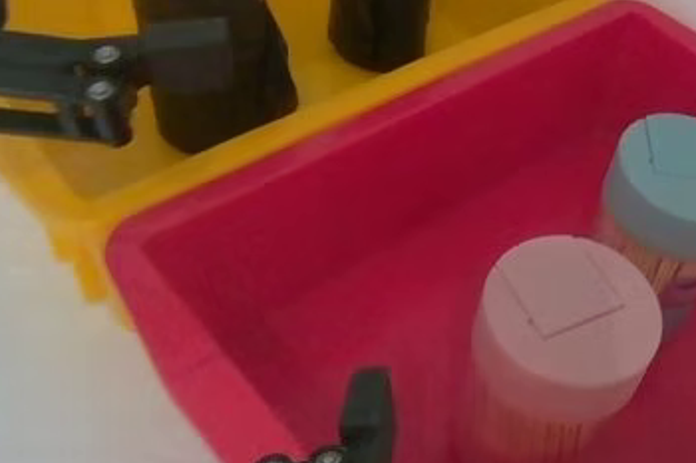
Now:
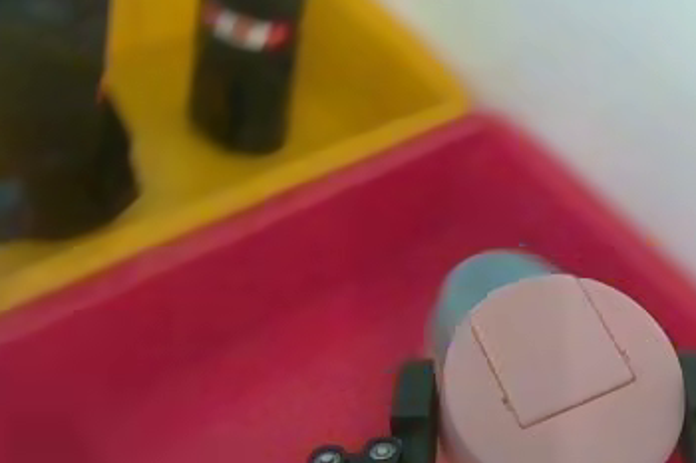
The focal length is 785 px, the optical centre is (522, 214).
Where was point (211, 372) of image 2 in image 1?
[384, 266]
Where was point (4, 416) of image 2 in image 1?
[206, 295]
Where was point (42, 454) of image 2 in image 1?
[238, 342]
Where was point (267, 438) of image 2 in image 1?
[445, 324]
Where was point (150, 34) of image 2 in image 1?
out of view
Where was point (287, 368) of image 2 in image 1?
[456, 260]
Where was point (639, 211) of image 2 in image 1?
out of view
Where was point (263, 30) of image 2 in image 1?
out of view
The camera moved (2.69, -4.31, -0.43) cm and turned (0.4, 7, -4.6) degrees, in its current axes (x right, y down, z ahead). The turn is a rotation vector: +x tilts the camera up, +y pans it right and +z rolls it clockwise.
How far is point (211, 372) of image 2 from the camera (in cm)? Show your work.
In image 1: (384, 266)
Lens distortion: small
Without the rotation = (384, 266) rotated by (-0.4, -7, 4.6) degrees = (278, 258)
Disparity in y = 258 - 372 = -114 px
Pixels from centre = 258 - 214 = 44 px
Depth = (focal length * move down - pixels from centre * move ahead) / disparity = (785 * (-4.31) - 44 * (-0.43)) / (-114) = (-3383.35 - (-18.92)) / (-114) = -3364.43 / (-114) = 29.5 cm
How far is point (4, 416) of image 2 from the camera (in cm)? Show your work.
In image 1: (206, 295)
Lens distortion: too large to triangulate
Estimated depth ~ 23.4 cm
